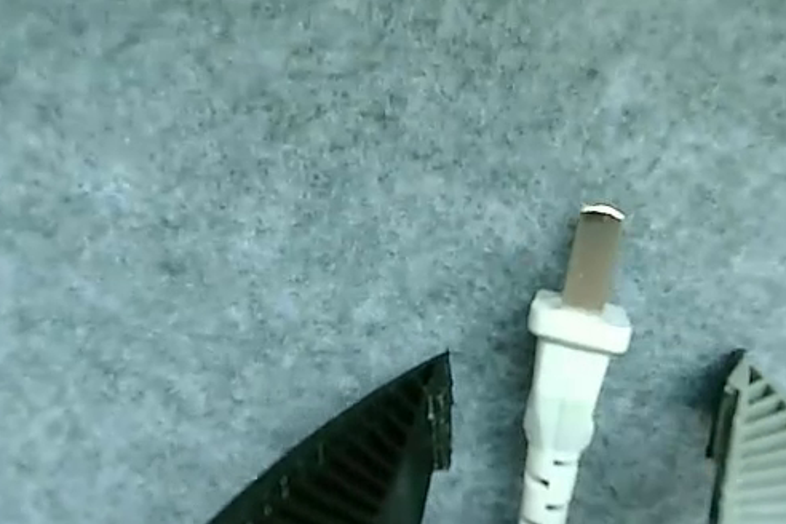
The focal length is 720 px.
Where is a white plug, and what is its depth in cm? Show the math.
Pixel: (580, 329)
Edge pixels: (571, 500), (585, 208)
Size in the image = √((585 - 571)² + (500 - 208)²) = 292 px
Actual size ≈ 4.9 cm
Depth = focal length · actual size / size in the image = 720 · 4.9 / 292 = 12.1 cm
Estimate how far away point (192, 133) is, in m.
0.127
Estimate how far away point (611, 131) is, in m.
0.123
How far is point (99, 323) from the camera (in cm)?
13.2
